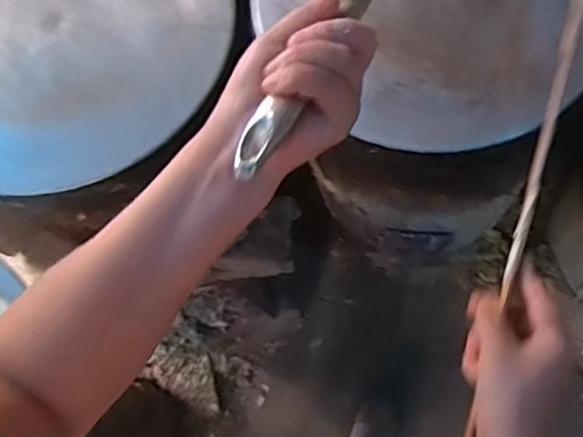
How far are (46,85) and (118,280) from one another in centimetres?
37.3

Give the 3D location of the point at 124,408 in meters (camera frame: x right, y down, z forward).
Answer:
(-0.347, 0.399, 1.385)

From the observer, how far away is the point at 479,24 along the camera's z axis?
0.586 m

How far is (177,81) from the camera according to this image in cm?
66.6

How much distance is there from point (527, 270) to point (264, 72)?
0.264m

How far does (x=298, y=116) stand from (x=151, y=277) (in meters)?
0.123

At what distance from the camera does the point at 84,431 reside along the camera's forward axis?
0.392 meters

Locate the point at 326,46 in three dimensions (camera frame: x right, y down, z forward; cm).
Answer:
(1.9, -9.4, 33.0)

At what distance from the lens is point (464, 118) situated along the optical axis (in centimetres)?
57.0

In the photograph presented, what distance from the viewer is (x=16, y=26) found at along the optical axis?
26.38 inches

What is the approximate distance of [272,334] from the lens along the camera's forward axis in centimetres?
143.3

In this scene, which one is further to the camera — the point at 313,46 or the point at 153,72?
the point at 153,72

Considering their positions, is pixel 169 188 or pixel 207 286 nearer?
pixel 169 188

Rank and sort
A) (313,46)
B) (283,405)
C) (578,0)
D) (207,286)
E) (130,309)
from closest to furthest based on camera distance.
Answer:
(313,46), (130,309), (578,0), (207,286), (283,405)

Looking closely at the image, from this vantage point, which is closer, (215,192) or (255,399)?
(215,192)

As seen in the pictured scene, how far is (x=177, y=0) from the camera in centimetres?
66.8

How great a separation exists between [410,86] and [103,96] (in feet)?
1.044

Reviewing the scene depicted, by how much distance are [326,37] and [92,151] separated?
0.389 meters

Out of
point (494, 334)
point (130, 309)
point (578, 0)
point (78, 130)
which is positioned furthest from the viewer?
point (78, 130)

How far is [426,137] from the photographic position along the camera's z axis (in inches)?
22.60

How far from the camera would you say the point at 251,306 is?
115.6 centimetres

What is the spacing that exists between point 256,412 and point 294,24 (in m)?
1.206

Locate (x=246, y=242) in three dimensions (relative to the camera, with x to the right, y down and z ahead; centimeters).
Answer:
(-7.2, 3.8, 104.8)
